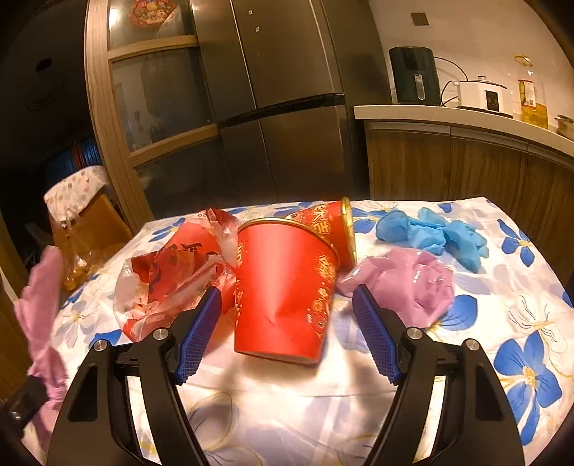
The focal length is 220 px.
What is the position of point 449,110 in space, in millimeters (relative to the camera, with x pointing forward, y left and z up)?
(451, -494, 372)

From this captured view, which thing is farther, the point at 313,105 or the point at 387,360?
the point at 313,105

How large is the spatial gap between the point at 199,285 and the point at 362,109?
2.517 ft

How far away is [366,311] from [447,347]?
44mm

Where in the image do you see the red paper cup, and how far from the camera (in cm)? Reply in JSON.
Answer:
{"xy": [283, 287], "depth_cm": 12.3}

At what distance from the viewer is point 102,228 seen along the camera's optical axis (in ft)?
2.785

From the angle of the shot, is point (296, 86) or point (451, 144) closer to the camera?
point (451, 144)

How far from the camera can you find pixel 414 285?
4.83 inches

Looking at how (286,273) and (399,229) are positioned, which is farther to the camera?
(399,229)

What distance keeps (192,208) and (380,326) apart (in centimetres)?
121.4

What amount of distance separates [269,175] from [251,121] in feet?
0.864

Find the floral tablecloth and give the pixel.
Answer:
[519, 371]

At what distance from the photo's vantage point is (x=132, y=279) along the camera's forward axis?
0.145 meters

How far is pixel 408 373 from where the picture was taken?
2.08 inches

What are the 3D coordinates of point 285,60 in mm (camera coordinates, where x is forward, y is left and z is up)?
(597, 0, 605)

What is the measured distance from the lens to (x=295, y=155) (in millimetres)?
816

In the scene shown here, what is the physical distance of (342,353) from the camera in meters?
0.134

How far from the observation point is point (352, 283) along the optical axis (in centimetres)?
14.6

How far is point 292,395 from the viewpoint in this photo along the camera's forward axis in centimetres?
11.5
